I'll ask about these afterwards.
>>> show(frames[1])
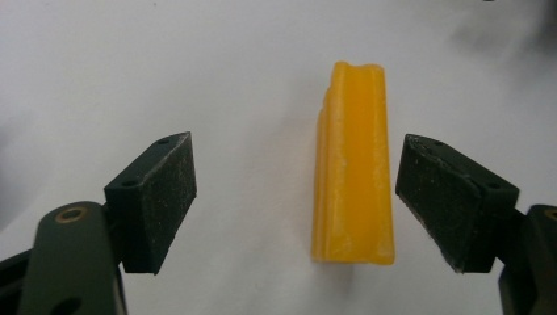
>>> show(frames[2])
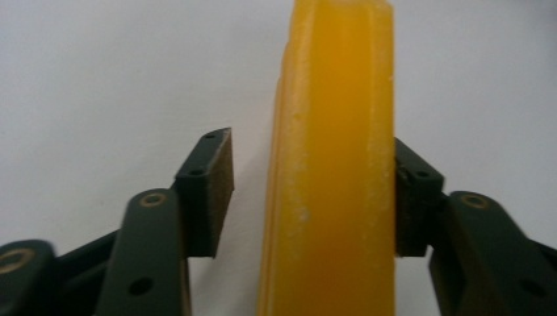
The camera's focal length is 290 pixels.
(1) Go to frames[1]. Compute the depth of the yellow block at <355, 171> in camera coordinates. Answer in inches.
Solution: 5.4 inches
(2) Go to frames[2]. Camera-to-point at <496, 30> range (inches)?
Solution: 6.6 inches
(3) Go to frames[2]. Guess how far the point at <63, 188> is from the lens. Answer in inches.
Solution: 5.0 inches
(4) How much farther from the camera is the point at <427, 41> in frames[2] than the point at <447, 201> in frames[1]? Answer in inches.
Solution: 3.1 inches
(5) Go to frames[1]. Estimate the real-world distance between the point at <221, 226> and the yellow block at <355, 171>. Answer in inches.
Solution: 4.1 inches
